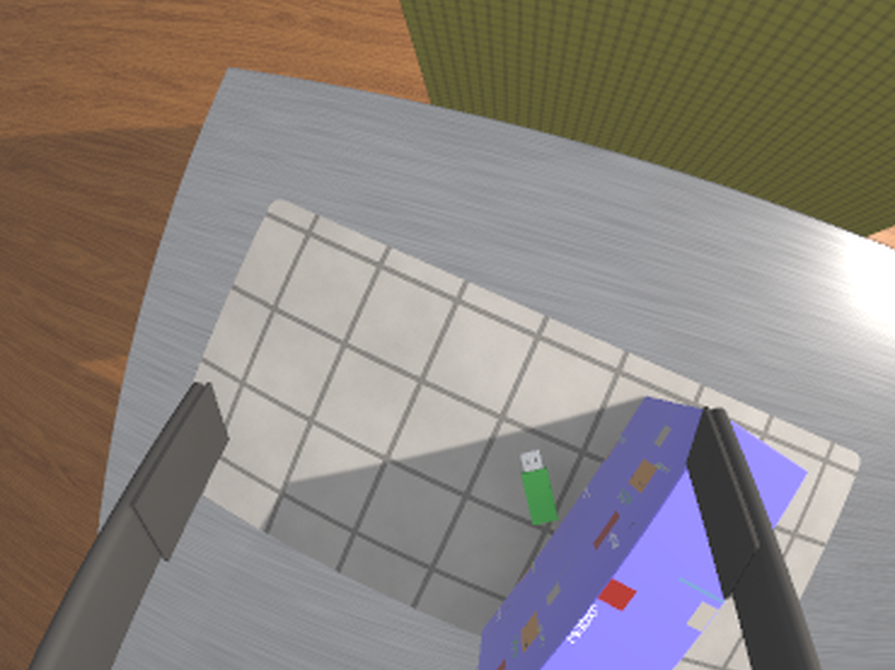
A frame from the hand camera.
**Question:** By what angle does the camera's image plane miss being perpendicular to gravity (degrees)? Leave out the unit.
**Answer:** 7

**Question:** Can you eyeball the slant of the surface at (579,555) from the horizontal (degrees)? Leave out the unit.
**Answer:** 90

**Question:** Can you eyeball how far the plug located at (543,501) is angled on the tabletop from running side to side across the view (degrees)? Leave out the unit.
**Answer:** 78

